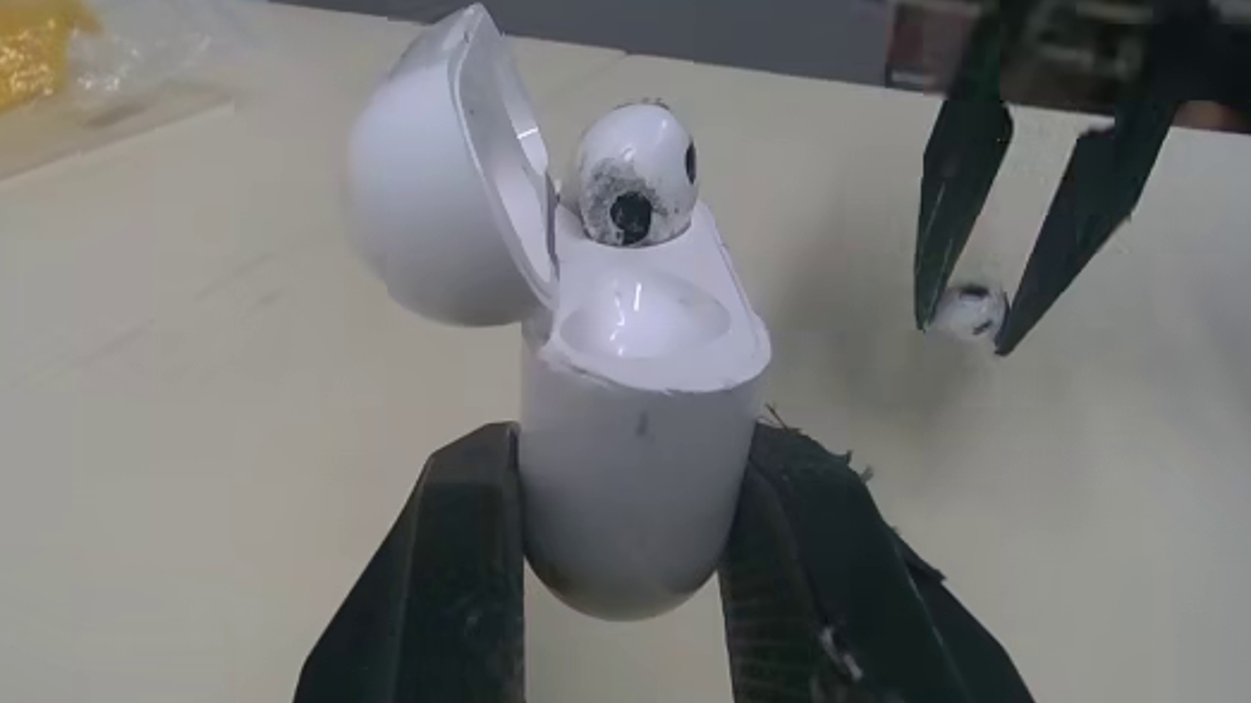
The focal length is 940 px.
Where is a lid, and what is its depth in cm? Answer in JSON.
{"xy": [453, 199], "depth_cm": 6.9}
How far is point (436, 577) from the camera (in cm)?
6.8
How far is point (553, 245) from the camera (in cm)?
7.7
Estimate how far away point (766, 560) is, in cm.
7.4
